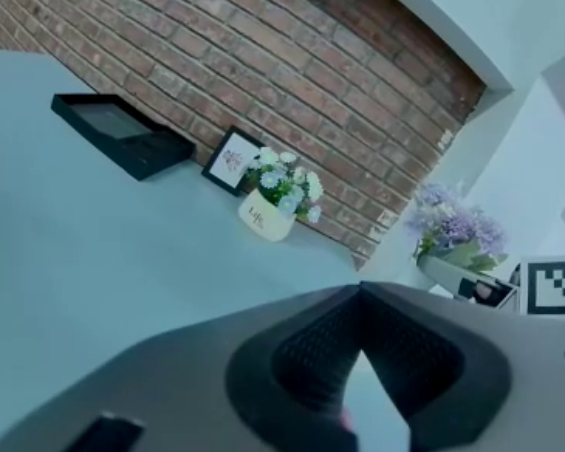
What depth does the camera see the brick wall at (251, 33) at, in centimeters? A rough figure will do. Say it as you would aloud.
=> forty-nine centimetres
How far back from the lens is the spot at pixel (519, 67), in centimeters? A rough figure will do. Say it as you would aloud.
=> thirty centimetres
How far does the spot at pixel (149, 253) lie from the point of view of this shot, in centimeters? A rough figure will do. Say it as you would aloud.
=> thirty-seven centimetres
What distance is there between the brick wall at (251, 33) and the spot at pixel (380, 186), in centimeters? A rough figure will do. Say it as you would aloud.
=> fifty-seven centimetres
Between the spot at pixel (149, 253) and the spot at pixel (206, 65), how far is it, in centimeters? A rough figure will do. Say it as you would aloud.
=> forty-nine centimetres
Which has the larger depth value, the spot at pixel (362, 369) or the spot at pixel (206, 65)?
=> the spot at pixel (206, 65)
